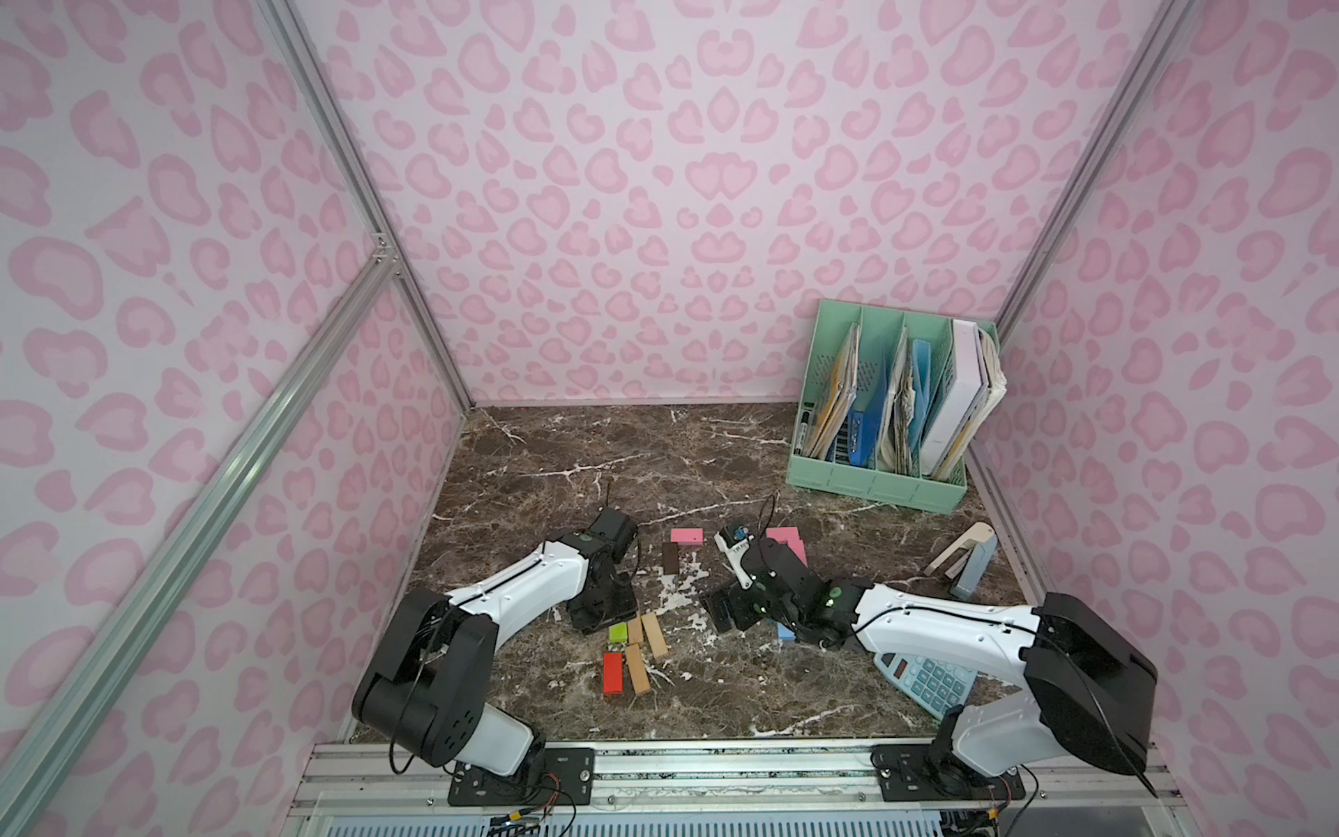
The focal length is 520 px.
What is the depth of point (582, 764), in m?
0.759
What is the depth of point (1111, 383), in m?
0.857
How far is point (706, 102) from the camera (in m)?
0.814
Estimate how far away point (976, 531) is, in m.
0.971
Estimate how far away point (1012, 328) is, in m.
1.082
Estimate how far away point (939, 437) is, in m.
0.993
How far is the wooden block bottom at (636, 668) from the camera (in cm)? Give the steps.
Real size ≈ 7.7 cm
Edges: (630, 643), (643, 692)
Size in pixels = √((643 − 630)² + (692 − 643)²) = 51 px
Depth = focal length × real size / size in pixels = 520 × 7.7 / 51 = 78.5 cm
